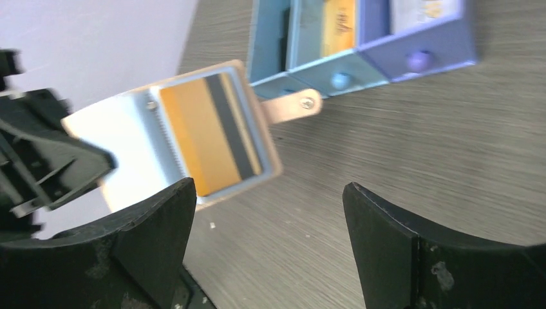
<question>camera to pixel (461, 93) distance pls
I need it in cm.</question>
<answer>Pixel (461, 93) sits about 24.0cm away.</answer>
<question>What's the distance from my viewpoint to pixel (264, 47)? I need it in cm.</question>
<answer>Close to 35.8cm.</answer>
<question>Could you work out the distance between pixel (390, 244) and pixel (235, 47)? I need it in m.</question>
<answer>My estimate is 0.487m.</answer>
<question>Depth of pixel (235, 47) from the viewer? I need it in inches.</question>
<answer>Its depth is about 20.0in.</answer>
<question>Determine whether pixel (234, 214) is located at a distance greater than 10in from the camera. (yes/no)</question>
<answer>yes</answer>
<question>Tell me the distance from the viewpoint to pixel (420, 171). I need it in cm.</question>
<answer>Pixel (420, 171) sits about 25.3cm away.</answer>
